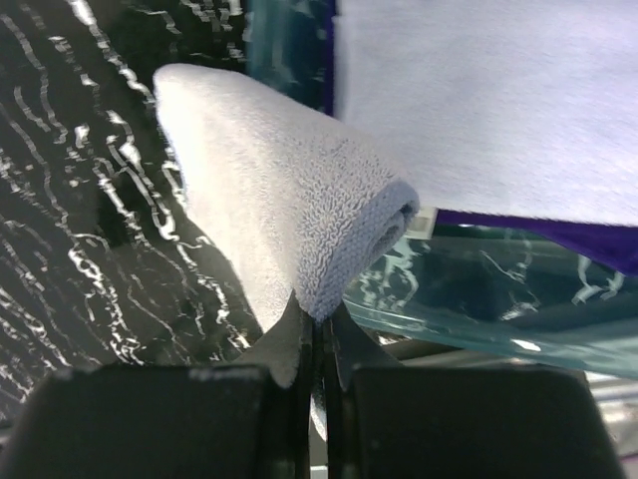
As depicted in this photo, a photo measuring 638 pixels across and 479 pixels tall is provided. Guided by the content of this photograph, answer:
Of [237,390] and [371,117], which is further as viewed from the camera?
[371,117]

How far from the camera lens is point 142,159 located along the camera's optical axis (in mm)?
336

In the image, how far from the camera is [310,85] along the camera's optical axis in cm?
27.3

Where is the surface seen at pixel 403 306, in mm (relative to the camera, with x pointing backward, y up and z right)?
(-342, -55, 70)

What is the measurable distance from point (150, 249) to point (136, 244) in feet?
0.052

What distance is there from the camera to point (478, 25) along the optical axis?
0.589 feet

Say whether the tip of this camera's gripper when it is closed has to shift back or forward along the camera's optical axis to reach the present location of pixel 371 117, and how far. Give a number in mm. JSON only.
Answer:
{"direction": "forward", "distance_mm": 55}

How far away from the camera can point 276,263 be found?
139 millimetres

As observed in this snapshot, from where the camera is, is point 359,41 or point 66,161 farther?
point 66,161

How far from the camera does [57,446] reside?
0.030 metres

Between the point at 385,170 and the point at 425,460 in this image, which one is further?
the point at 385,170

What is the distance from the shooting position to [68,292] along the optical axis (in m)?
0.448

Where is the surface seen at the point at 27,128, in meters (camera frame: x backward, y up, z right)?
(-0.350, 0.105, -0.269)

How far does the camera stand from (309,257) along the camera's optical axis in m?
0.118

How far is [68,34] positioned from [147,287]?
23.7cm

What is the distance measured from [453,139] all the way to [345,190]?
10.6 centimetres

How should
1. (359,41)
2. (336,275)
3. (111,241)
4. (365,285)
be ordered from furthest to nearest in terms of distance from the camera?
(111,241)
(365,285)
(359,41)
(336,275)

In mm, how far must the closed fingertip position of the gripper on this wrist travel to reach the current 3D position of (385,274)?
190

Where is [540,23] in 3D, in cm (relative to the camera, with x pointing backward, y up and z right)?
(-17.1, 9.8, 9.7)

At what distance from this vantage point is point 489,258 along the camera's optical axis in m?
0.301

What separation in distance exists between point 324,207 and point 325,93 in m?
0.173

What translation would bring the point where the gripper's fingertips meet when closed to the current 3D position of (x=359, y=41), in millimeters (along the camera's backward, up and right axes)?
(-43, 119, 20)

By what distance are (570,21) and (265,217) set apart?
158 millimetres

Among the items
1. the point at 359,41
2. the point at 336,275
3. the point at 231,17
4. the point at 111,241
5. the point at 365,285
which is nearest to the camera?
the point at 336,275

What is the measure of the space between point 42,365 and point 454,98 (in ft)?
2.041

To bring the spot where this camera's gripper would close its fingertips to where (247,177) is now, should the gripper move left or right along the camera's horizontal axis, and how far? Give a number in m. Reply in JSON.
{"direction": "left", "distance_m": 0.027}

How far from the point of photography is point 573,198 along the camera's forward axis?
0.662 feet
